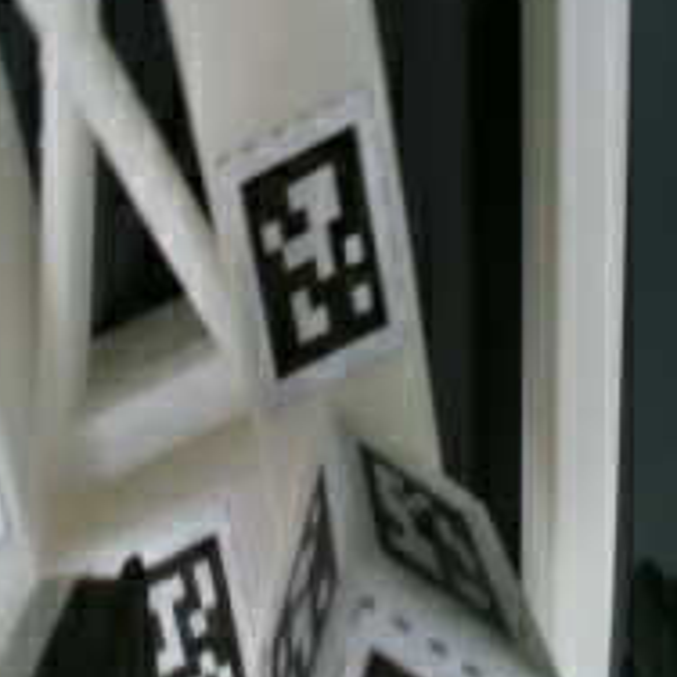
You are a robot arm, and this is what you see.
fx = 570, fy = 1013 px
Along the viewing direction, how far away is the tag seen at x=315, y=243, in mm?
95mm
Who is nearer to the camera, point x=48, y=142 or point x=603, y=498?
point x=48, y=142
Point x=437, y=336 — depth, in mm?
204mm
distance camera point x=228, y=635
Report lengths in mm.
106mm
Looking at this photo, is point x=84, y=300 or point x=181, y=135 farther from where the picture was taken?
point x=181, y=135
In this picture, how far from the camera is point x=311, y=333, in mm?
97mm
